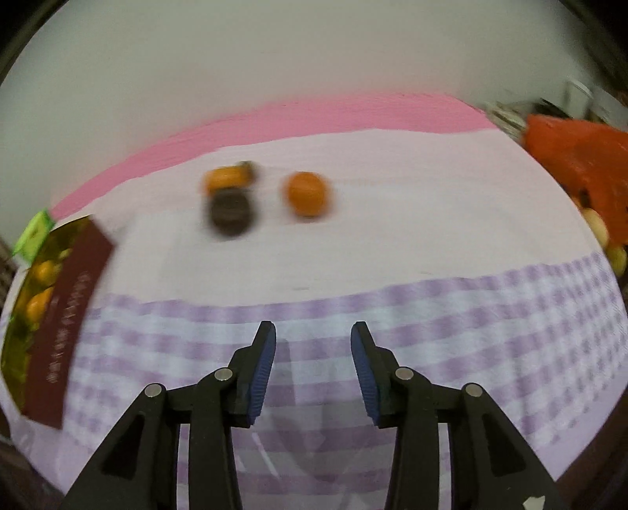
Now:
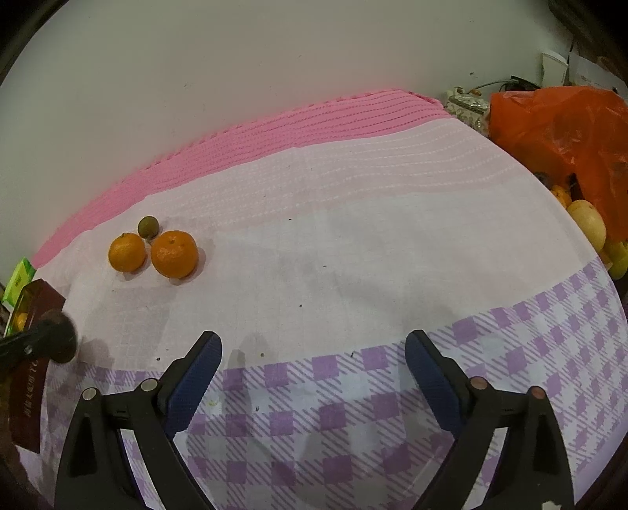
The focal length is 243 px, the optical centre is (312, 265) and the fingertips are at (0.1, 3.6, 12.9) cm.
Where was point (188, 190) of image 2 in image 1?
[275, 148]
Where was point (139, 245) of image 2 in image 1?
[242, 183]
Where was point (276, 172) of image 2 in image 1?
[362, 146]
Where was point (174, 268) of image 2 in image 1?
[307, 204]
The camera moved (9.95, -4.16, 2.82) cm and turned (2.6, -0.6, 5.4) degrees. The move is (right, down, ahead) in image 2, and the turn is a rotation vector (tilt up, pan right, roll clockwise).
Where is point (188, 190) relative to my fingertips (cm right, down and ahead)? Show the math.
Same point in image 1: (275, 148)
Lens distortion: too large to triangulate
Estimated depth: about 25.9 cm
Right of the camera: about -15.1 cm
Down from the camera: about -9.2 cm
Offset = (right, down, depth) - fingertips = (-15.1, -9.2, 25.9) - (0.1, 3.6, 12.9) = (-15.2, -12.8, 13.0) cm
Between the fingers? no
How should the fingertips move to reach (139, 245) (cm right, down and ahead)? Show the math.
Same point in image 1: (242, 183)
Lens distortion: too large to triangulate
Estimated depth: about 18.5 cm
Right of the camera: about -16.1 cm
Down from the camera: about -1.9 cm
Offset = (right, down, depth) - fingertips = (-16.1, -1.9, 18.5) - (0.1, 3.6, 12.9) = (-16.2, -5.5, 5.6) cm
Between the fingers? no
